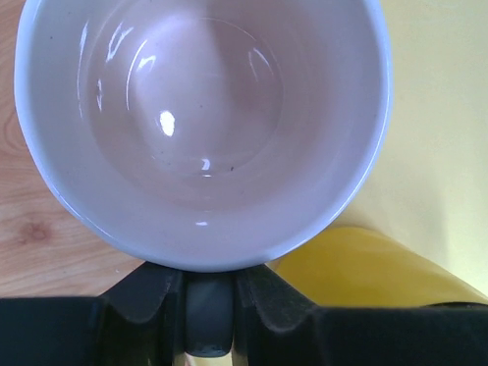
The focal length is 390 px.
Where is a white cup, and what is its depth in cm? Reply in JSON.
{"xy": [202, 95], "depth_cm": 15.3}
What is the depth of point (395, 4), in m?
0.174
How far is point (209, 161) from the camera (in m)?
0.153
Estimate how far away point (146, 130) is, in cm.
14.9
